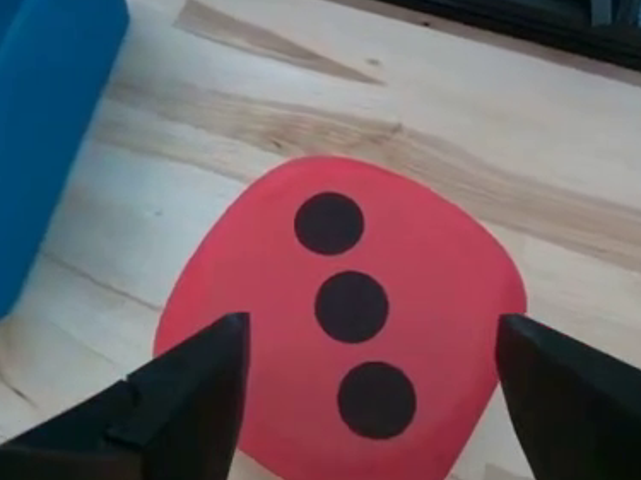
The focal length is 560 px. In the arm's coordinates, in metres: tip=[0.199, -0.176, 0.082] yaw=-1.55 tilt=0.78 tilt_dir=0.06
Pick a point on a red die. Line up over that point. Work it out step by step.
Red die: pixel (373, 280)
Where the gripper would land: (372, 351)
Error right in the image ≈ 0.001 m
Error up in the image ≈ 0.016 m
Image right, in the arm's axes = (cos(yaw), sin(yaw)) = (cos(-1.55), sin(-1.55)) = (0.021, -1.000)
Image up, in the arm's axes = (-sin(yaw), cos(yaw)) = (1.000, 0.021)
Move = error right * image right + error up * image up = 0.001 * (0.021, -1.000) + 0.016 * (1.000, 0.021) = (0.016, -0.001) m
Goal = tip + move = (0.199, -0.176) + (0.016, -0.001) = (0.215, -0.177) m
Distance to move = sqrt(0.016^2 + (-0.001)^2) = 0.016 m
Lined up before the move (within 0.02 m)? 0.016 < 0.02, so yes
